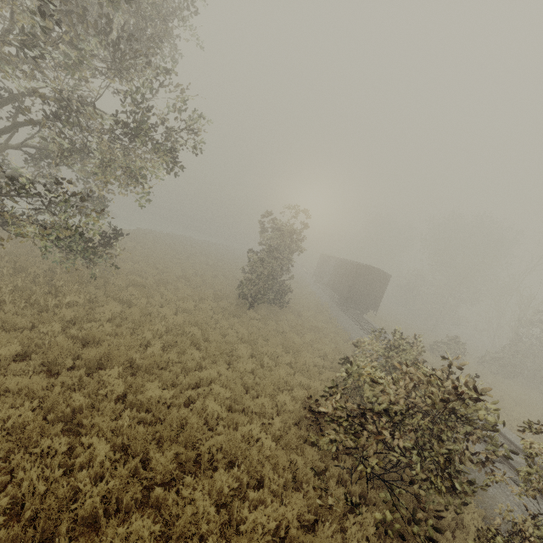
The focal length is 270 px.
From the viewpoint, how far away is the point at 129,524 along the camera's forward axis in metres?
4.03

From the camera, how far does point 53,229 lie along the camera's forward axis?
739 centimetres

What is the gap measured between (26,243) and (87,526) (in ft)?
52.5

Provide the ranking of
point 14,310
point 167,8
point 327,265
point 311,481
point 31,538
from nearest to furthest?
point 31,538
point 311,481
point 14,310
point 167,8
point 327,265

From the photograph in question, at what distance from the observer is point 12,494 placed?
13.1 feet

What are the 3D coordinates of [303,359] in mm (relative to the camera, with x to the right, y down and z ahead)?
(1368, 3775, 11672)

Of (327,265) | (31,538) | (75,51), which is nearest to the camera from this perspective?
(31,538)

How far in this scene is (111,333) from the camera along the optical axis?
904 centimetres

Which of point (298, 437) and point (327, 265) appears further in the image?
point (327, 265)

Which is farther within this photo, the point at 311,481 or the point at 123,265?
the point at 123,265

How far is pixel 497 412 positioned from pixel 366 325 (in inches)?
732

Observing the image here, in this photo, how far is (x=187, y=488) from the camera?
198 inches

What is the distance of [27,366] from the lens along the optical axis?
21.0ft

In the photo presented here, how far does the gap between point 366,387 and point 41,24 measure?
33.1ft

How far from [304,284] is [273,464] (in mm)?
32307

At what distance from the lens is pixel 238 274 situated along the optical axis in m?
27.6

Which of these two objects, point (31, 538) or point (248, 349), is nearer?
point (31, 538)

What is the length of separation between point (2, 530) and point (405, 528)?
628cm

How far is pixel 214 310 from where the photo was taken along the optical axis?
1534 cm

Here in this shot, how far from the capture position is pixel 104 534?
3.95m

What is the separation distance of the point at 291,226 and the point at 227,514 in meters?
15.0
